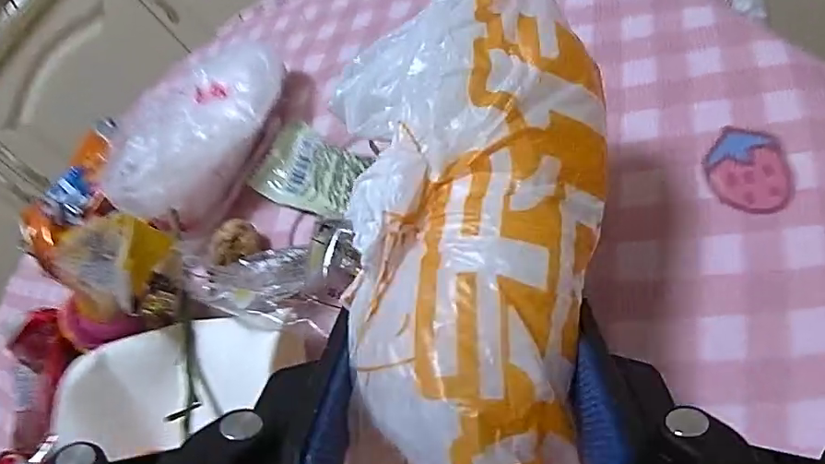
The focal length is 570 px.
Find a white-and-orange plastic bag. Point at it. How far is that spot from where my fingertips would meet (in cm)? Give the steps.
Where the fingertips would meet: at (469, 332), depth ≈ 12.9 cm
White-and-orange plastic bag: at (477, 215), depth ≈ 10.6 cm
Forward = object depth - fingertip depth = 10.6 - 12.9 = -2.3 cm
Right of the fingertips ≈ 0.1 cm
Down from the fingertips ≈ -2.9 cm
Total distance = sqrt(forward^2 + right^2 + down^2) = sqrt((-2.3)^2 + 0.1^2 + (-2.9)^2) = 3.7 cm
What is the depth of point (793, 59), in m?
0.17
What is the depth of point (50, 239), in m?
0.27
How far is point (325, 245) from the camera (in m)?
0.19
